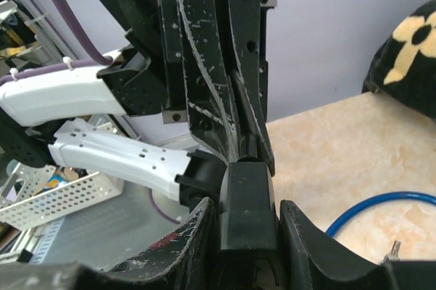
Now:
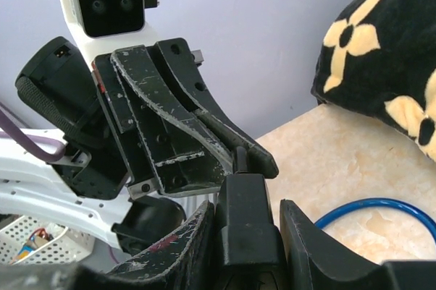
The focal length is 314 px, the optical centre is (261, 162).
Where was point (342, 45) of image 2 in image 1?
[414, 42]
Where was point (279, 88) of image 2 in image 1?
[330, 68]
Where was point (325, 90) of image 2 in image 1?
[385, 83]
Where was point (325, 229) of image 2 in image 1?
[364, 212]
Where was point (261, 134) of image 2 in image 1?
[303, 109]
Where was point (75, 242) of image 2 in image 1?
[109, 181]
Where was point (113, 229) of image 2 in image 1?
[176, 180]
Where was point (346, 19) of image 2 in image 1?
[424, 17]
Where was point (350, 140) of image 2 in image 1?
[396, 133]
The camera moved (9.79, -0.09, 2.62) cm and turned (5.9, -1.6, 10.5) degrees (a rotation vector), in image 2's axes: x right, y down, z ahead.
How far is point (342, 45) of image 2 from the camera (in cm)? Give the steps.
Same point in image 1: (414, 42)
Lens distortion: small
With the camera's turn undone = (414, 42) rotated by (-5.9, 1.6, -10.5) degrees = (398, 51)
Disparity in x = 398 − 342 = 56 px
Pixels from centre = 398 − 261 = 137 px
Depth = (focal length × move right − pixels from centre × move ahead) / disparity = (314 × 9.79 − 137 × 2.62) / 56 = (3074.06 − 358.94) / 56 = 2715.12 / 56 = 48.5 cm
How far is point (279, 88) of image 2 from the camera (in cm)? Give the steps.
Same point in image 1: (330, 68)
Lens distortion: small
With the camera's turn undone = (330, 68) rotated by (-5.9, 1.6, -10.5) degrees = (322, 90)
Disparity in x = 322 − 279 = 43 px
Pixels from centre = 322 − 261 = 61 px
Depth = (focal length × move right − pixels from centre × move ahead) / disparity = (314 × 9.79 − 61 × 2.62) / 43 = (3074.06 − 159.82) / 43 = 2914.24 / 43 = 67.8 cm
